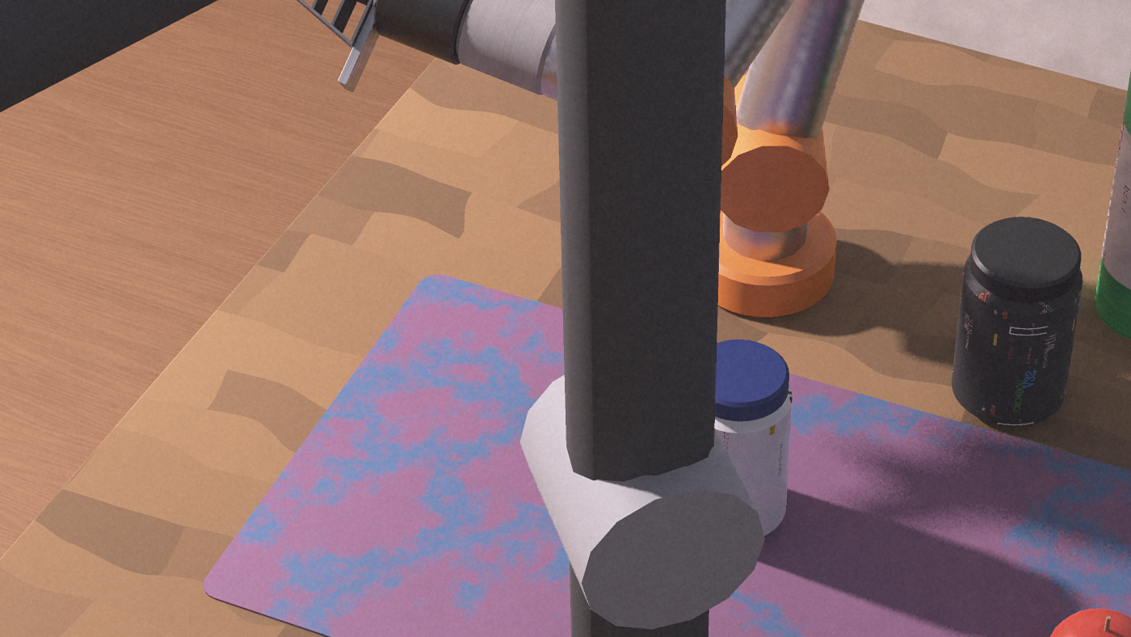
Measured from the camera, the closer of the spot at x=1023, y=356 and the spot at x=578, y=465 is the spot at x=578, y=465.
Depth-wise, the jar at x=1017, y=321 exceeds the spot at x=706, y=569 by 0.27 m.
The spot at x=724, y=175 has a depth from the camera of 1.65 m.
From the lens, the spot at x=705, y=127 is about 1.15 m away.
The spot at x=32, y=299 sits 2.74 m from the camera.
